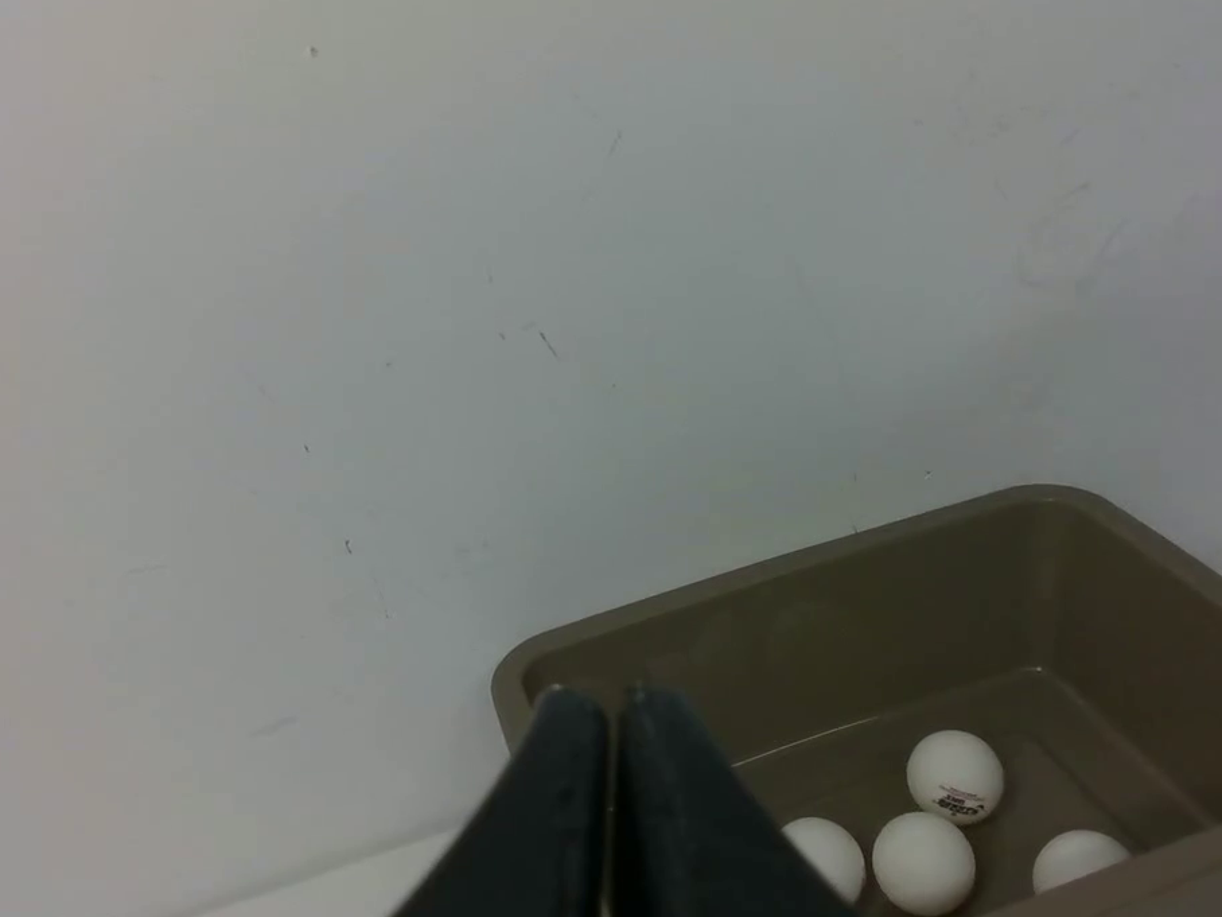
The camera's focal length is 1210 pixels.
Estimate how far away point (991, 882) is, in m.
0.506
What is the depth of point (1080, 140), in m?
0.530
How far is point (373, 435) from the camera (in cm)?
49.3
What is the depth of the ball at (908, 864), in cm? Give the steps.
Actual span ~ 3.9 cm
Endpoints: (872, 864), (975, 864)
Apparent span = 975 - 872 = 103 px
Distance from the camera = focal length * actual span / apparent span = 1210 * 3.9 / 103 = 45.8 cm
